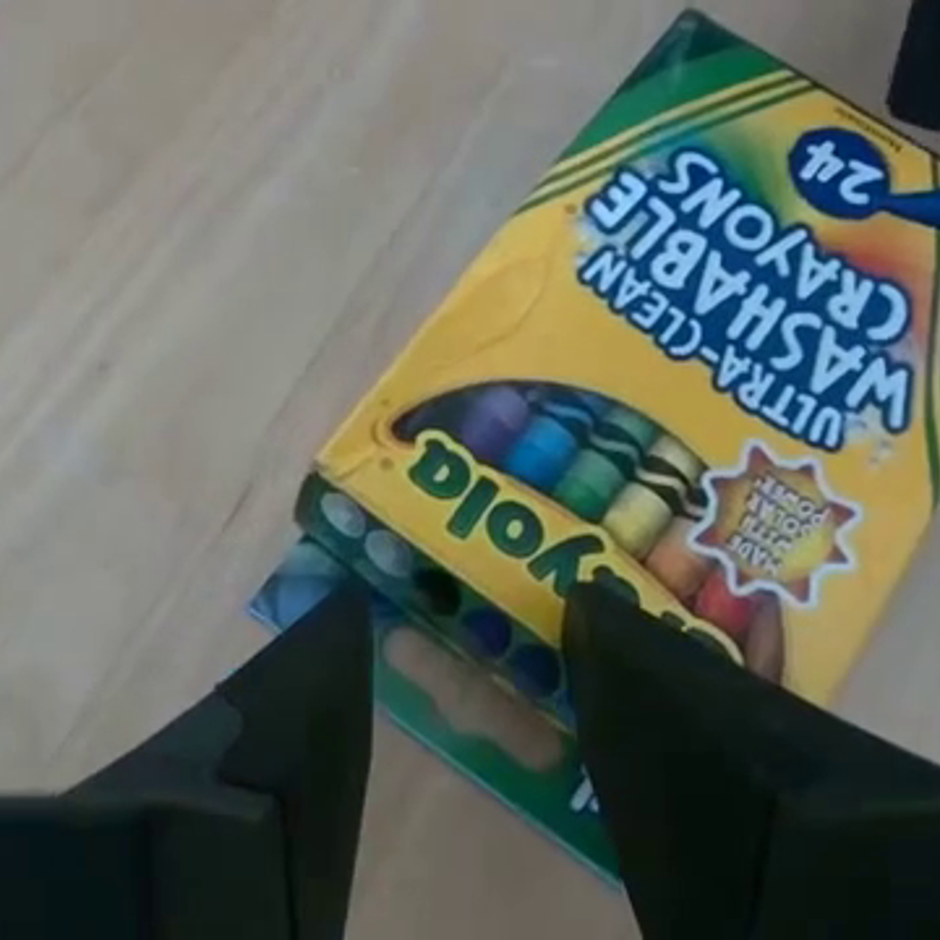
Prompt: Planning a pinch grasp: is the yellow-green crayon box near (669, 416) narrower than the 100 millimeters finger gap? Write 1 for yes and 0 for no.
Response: 1

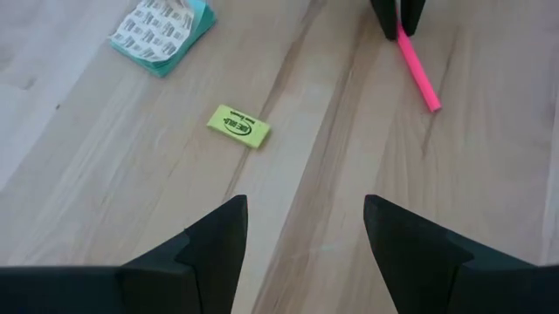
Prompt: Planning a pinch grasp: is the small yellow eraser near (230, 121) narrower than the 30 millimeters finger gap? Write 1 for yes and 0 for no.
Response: 1

